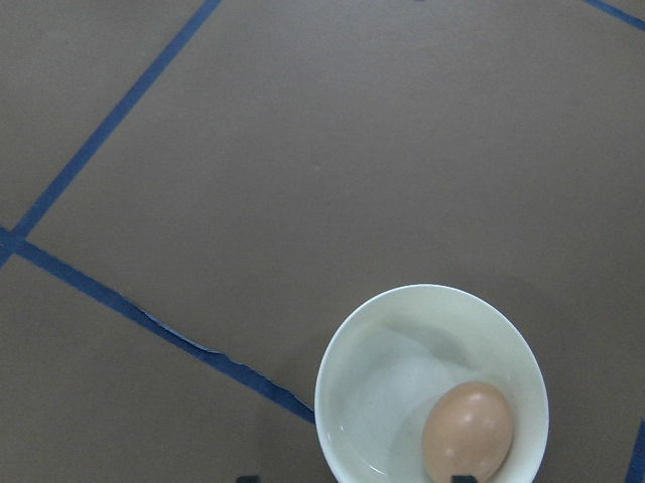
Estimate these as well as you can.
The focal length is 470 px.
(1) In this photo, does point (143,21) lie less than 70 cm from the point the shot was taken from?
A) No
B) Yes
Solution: B
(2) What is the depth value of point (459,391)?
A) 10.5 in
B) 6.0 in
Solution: A
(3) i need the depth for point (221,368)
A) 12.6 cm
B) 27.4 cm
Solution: B
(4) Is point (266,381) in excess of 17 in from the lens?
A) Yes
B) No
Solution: B
